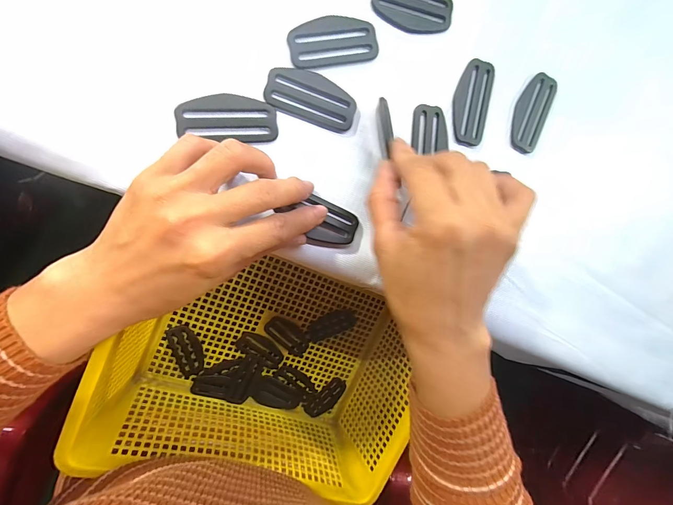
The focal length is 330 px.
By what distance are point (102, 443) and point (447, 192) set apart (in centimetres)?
34.2

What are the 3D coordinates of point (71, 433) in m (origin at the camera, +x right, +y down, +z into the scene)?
(-0.202, 0.138, 0.251)

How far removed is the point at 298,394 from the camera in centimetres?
41.5

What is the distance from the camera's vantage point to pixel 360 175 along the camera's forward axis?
0.230 meters

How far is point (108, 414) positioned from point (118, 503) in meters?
0.175

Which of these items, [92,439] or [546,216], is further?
[546,216]

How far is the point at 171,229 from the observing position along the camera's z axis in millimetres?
152

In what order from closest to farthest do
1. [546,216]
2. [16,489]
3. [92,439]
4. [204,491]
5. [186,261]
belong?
[186,261], [204,491], [92,439], [16,489], [546,216]

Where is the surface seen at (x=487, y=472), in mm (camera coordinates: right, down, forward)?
(98, 144, 215)

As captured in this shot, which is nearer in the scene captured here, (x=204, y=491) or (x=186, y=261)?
(x=186, y=261)

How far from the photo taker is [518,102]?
0.839 ft

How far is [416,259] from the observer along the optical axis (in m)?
0.171

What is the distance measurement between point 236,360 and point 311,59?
320 millimetres

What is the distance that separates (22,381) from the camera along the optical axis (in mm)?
172

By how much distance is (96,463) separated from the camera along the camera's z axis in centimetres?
26.7

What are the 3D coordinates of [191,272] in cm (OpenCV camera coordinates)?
(-7.0, 0.9, 15.9)

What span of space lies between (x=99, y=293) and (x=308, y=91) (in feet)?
0.556

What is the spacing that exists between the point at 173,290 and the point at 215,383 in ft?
0.847

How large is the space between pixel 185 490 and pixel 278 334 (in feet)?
0.638

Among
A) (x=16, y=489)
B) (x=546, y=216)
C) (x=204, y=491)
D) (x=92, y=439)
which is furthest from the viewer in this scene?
(x=546, y=216)

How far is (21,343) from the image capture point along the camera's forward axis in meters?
0.167

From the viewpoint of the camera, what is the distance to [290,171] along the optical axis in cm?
21.8
